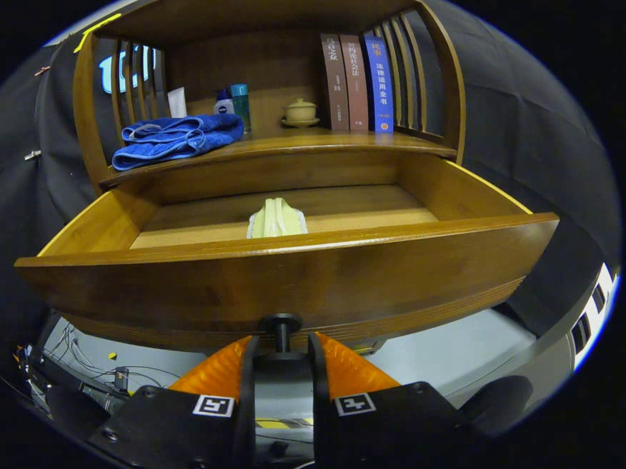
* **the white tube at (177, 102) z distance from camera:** 0.385 m
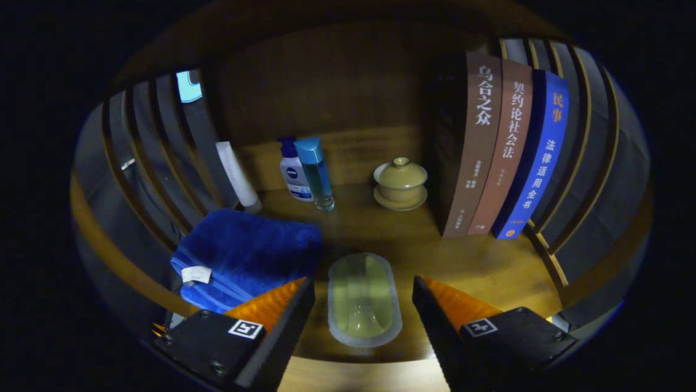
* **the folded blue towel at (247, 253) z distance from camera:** 0.203 m
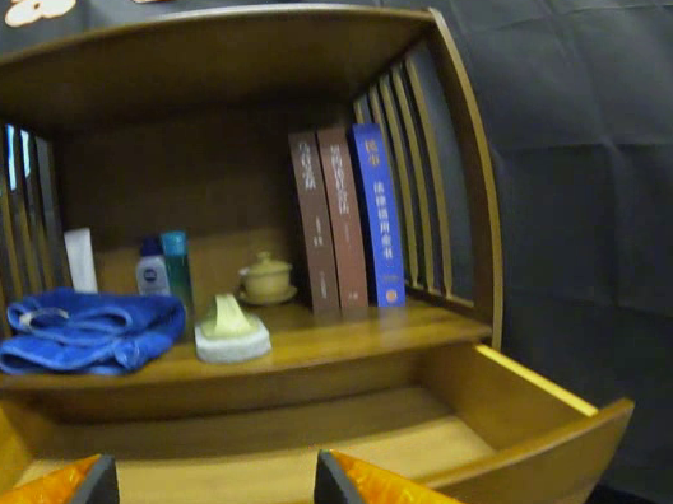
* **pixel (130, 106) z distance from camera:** 0.517 m
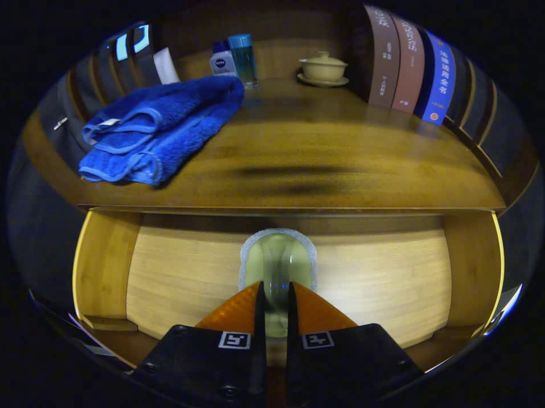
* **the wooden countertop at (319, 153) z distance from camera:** 0.133 m
